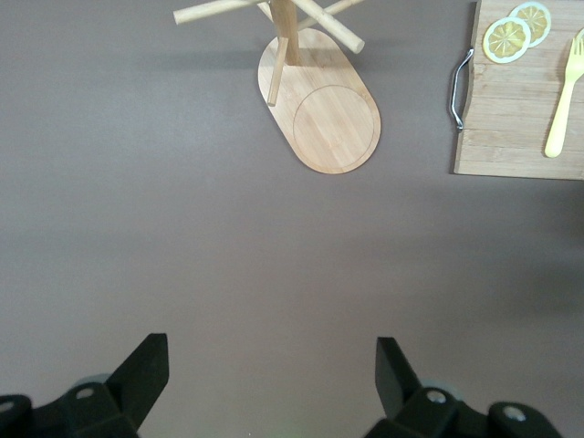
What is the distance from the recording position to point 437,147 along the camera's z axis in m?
0.53

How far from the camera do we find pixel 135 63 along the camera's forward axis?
0.52 m

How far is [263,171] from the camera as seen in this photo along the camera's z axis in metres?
0.55

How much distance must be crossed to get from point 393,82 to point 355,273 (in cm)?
29.7

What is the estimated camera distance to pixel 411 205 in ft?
1.80

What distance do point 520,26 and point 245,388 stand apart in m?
0.70

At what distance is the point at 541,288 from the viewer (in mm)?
570

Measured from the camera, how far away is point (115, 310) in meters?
0.60

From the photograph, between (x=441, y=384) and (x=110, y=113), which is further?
(x=441, y=384)

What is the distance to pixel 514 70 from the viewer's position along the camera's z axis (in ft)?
1.61

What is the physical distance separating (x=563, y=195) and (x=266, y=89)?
480 mm

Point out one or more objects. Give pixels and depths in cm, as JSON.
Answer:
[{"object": "board", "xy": [520, 119], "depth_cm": 50.4}]

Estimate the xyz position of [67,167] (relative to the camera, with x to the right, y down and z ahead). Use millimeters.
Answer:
(-358, -87, 554)

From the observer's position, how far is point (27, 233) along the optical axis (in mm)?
577

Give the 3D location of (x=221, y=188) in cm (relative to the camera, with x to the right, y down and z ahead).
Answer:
(-11.5, -5.4, 55.3)

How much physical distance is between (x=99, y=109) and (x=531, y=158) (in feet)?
2.13

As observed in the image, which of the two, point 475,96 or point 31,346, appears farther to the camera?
point 31,346

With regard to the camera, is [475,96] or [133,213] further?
[133,213]
